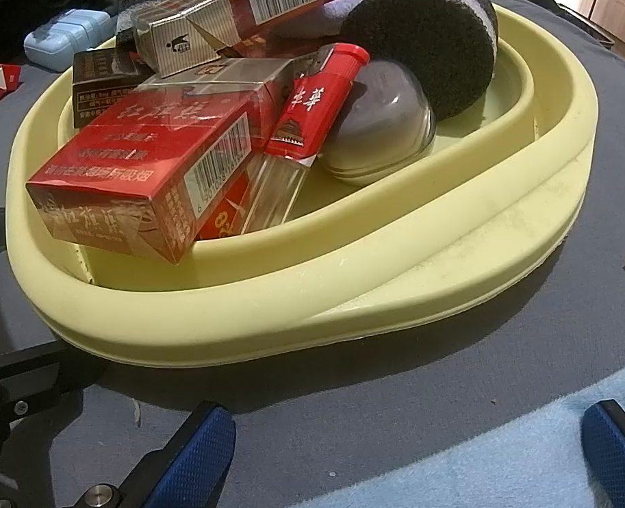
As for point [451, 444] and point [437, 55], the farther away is point [437, 55].
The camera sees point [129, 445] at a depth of 12.1 cm.
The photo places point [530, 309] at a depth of 13.6 cm.
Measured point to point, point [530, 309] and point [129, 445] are 14.6 cm apart.
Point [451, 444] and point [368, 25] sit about 16.3 cm from each other.
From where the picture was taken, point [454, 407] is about 11.7 cm away.
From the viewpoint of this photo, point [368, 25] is 16.2 cm away.
